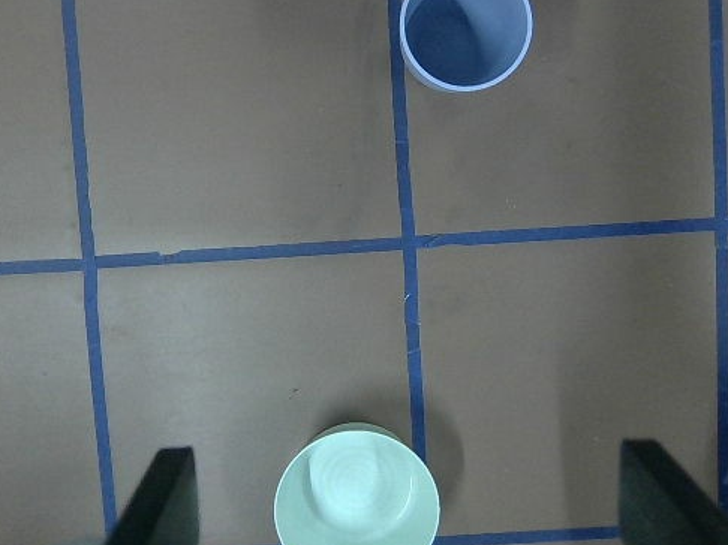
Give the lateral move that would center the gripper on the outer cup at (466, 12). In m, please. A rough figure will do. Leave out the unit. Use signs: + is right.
0.07
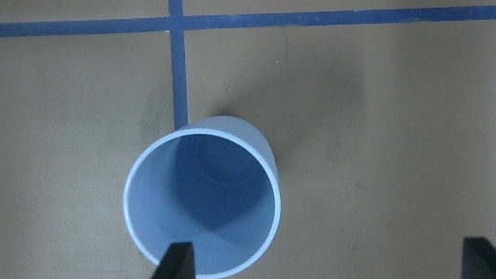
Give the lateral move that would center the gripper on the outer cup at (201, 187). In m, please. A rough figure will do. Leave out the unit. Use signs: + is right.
-0.08
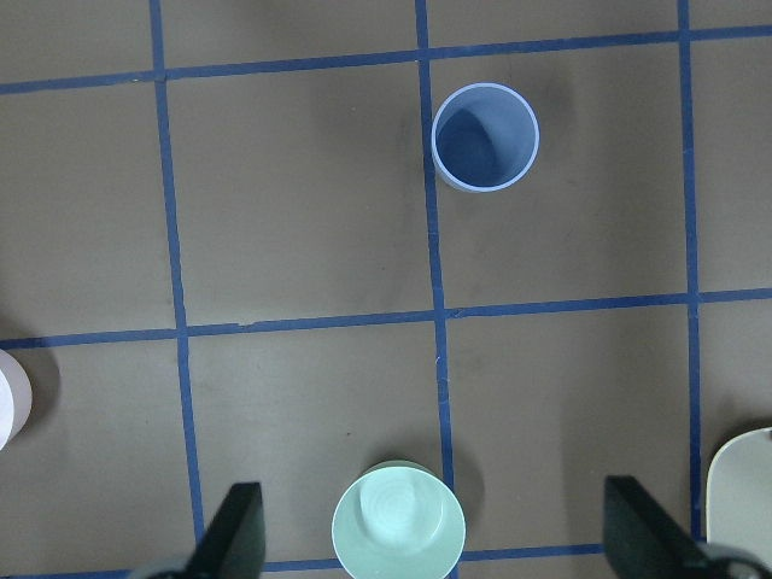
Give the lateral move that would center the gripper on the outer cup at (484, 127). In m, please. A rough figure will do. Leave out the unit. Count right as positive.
0.07
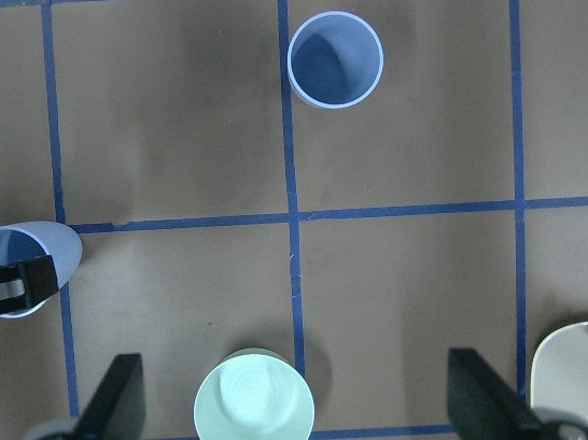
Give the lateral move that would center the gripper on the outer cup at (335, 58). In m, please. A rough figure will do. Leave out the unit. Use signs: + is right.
0.07
